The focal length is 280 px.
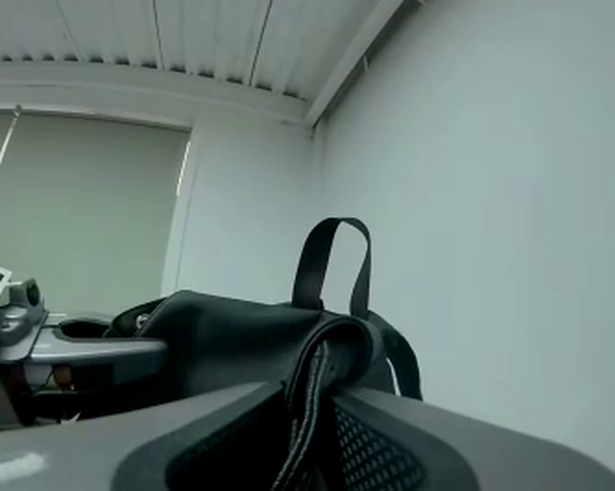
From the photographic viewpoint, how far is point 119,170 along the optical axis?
213.3 centimetres

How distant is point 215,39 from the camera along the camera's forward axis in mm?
1803

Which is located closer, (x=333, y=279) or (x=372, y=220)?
(x=372, y=220)

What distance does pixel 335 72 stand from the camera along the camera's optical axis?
182.5 cm

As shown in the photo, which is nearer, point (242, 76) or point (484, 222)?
point (484, 222)

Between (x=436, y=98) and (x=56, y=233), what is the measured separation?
289.3cm

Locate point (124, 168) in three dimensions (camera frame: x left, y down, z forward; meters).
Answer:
(1.590, -0.678, 2.148)

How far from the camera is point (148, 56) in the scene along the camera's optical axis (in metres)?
1.92

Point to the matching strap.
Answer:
(305,445)

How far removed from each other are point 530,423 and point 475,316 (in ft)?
1.15

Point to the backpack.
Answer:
(215, 335)

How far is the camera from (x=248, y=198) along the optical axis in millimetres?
2300

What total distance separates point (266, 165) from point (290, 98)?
2.331 ft

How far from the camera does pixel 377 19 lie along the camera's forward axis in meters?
1.33

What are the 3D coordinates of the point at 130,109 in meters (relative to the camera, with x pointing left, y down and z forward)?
(1.558, -1.209, 2.096)

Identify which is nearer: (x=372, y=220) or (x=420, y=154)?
(x=420, y=154)

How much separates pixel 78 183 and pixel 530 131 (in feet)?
9.81

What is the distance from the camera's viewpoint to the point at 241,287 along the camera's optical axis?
7.090 ft

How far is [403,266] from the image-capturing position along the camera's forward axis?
46.09 inches
